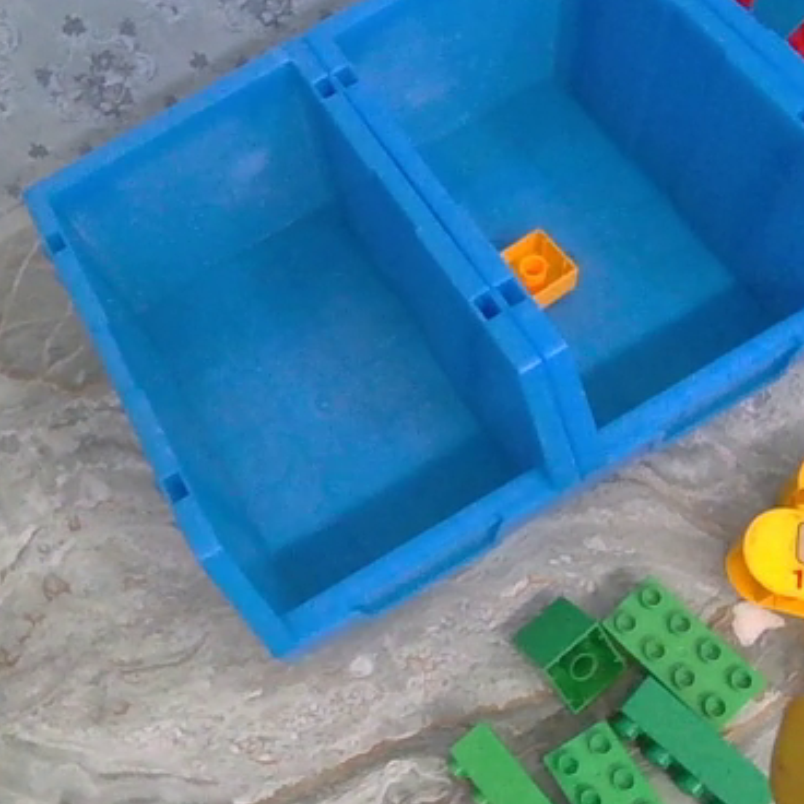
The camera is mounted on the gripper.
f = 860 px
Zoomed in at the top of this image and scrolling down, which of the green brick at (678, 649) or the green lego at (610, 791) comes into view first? the green brick
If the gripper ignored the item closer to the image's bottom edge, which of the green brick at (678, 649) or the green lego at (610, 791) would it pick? the green brick
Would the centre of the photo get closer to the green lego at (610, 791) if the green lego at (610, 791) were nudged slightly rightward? no
